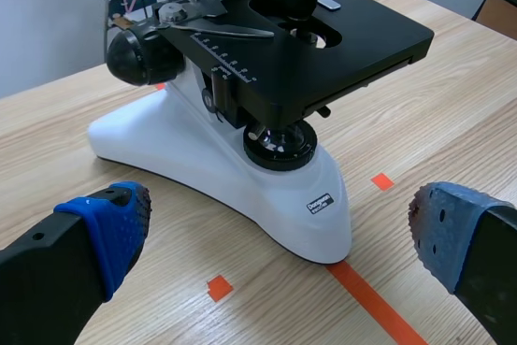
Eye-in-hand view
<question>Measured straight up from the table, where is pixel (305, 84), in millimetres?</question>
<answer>183 mm</answer>
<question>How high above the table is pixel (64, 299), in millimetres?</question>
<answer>221 mm</answer>
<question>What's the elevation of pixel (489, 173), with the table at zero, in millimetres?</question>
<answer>0 mm</answer>
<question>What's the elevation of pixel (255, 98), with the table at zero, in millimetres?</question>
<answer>180 mm</answer>
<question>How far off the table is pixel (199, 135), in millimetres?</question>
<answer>61 mm</answer>
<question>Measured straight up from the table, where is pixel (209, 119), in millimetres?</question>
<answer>79 mm</answer>
